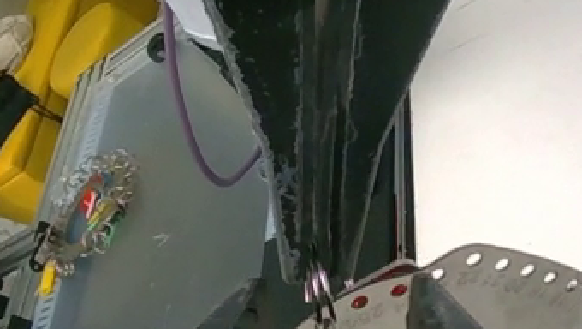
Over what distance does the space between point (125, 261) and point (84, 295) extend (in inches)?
2.69

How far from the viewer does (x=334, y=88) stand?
5.06 inches

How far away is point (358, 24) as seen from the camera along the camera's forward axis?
0.386 ft

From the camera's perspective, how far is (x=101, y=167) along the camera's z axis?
898 millimetres

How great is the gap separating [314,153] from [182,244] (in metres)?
0.594

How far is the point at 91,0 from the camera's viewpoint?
2.811m

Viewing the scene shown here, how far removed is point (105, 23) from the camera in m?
2.515

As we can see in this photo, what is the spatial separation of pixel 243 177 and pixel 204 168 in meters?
0.057

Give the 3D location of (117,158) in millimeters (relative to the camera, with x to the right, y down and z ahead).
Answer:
(-202, -6, 886)

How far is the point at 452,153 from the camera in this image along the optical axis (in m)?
0.522

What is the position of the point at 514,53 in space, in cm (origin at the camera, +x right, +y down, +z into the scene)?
(16.2, -7.9, 52.8)

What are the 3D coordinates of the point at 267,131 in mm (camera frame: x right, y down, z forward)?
(-4, -6, 131)

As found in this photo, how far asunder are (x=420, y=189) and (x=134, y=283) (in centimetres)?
34.0

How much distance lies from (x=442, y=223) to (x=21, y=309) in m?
0.586

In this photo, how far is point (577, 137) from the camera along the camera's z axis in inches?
17.81

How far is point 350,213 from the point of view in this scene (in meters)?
0.144

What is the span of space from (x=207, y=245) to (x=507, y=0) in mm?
335

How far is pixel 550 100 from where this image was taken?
48.3 cm
